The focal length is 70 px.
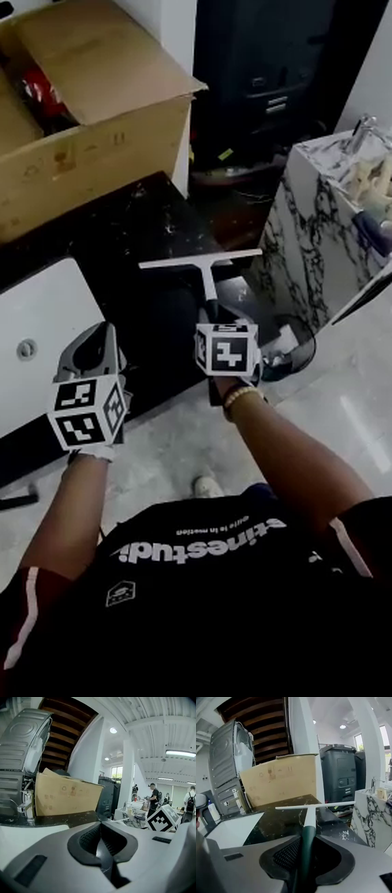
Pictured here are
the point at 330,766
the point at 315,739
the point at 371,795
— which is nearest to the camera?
the point at 371,795

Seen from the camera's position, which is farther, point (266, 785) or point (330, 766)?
point (330, 766)

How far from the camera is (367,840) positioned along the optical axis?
27.8 cm

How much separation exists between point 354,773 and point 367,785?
0.28m

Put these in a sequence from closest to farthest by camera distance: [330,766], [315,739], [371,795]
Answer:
[371,795] < [315,739] < [330,766]

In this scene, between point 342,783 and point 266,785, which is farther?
point 342,783

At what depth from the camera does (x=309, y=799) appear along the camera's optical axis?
398mm

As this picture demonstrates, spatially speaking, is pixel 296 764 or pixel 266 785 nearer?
pixel 296 764

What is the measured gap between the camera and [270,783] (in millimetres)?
439

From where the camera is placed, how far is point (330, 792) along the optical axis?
2.741 feet

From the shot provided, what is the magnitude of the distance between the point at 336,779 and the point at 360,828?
2.070 ft

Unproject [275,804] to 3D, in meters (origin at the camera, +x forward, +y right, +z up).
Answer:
(0.444, -0.120, -0.059)

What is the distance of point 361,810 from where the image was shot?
0.38 m

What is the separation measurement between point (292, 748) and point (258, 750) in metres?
1.02

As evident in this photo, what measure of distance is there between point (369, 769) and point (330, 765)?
0.61 metres

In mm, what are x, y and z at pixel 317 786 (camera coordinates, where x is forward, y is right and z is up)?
(638, 230, 92)

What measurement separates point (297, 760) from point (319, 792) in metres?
0.41

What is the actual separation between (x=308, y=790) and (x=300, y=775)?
0.11 meters

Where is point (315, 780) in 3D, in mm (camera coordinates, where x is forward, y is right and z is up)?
(450, 142, 98)

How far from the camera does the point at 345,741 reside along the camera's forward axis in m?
2.56

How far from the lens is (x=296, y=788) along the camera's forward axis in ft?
1.49

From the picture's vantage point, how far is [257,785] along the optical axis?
0.45 meters

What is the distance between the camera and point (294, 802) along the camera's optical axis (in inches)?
15.79
